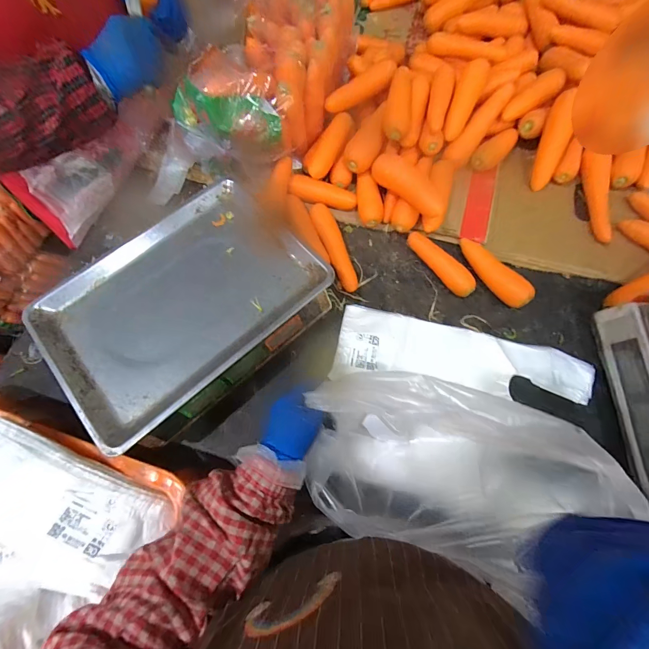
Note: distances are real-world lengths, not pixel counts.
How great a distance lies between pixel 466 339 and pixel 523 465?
0.209 meters

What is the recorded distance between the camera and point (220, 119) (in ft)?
1.499

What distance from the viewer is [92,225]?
1.932 feet

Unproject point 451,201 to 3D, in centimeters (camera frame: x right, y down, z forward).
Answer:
(21.9, -21.2, 56.5)

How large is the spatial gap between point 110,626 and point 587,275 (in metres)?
0.706

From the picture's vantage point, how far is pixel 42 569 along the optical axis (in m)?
0.344

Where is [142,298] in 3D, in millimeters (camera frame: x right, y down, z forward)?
(-247, -35, 445)

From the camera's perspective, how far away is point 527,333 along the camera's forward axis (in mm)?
504

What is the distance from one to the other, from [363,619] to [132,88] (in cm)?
62.7

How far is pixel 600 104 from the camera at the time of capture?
1.971 ft

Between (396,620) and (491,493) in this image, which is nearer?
(396,620)

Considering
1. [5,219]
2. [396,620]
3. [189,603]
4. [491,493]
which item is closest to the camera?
[396,620]

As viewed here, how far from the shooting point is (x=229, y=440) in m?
0.480

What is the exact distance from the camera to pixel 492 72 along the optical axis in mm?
535

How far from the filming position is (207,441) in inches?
18.57

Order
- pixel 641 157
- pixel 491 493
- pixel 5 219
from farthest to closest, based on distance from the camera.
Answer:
pixel 5 219, pixel 641 157, pixel 491 493

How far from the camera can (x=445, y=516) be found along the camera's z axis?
1.128ft

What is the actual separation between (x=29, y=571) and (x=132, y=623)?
0.198 metres

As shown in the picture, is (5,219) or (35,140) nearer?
(35,140)

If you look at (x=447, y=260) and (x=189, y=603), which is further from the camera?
(x=447, y=260)

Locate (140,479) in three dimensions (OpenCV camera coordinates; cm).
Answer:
(-21.2, 17.8, 37.8)

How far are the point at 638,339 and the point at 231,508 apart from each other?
1.754 ft

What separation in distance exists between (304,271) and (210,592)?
1.149ft
